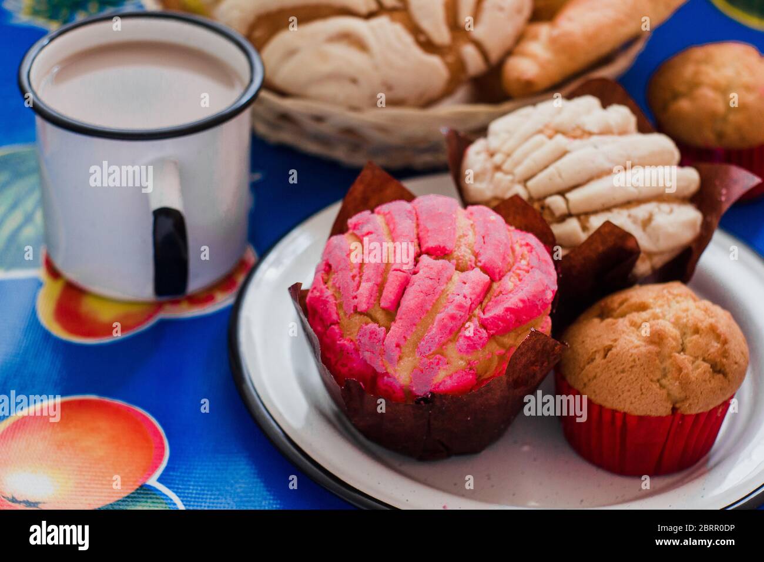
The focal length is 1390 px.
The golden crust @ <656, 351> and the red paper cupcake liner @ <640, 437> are 2.9 centimetres apart.
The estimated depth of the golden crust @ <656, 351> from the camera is 45.8 centimetres.
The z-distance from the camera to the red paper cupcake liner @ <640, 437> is 46.1 centimetres.
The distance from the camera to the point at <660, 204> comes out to 50.7 centimetres.
